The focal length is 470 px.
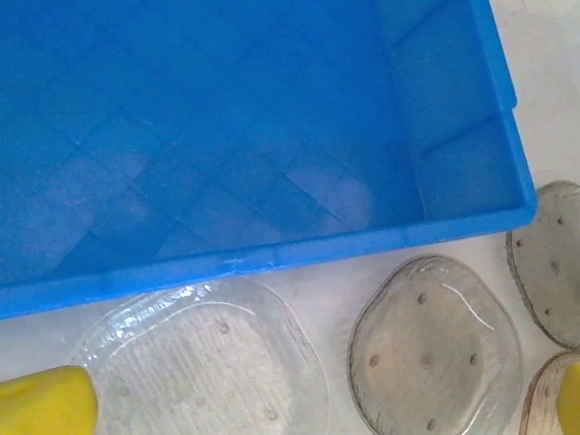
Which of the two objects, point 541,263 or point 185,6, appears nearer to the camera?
point 185,6

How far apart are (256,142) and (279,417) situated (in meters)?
0.182

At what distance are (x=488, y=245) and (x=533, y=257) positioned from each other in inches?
2.12

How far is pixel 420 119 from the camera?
0.355m

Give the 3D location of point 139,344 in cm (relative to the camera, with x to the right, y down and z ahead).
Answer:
(-8.7, 7.4, 27.3)

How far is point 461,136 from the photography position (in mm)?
319

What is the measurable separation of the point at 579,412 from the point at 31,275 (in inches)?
10.26

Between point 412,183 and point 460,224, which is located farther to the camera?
point 412,183

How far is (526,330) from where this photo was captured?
0.384m

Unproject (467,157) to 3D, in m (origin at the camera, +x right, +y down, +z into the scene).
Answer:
(0.124, -0.042, 0.316)

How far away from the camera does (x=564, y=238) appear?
42.4 cm

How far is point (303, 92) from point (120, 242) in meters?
0.168

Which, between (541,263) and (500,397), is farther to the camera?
(541,263)

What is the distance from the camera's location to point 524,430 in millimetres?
357

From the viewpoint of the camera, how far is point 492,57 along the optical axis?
29.7 cm

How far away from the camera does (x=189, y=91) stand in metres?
0.313

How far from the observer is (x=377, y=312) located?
334mm

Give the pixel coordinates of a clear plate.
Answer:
[199,394]
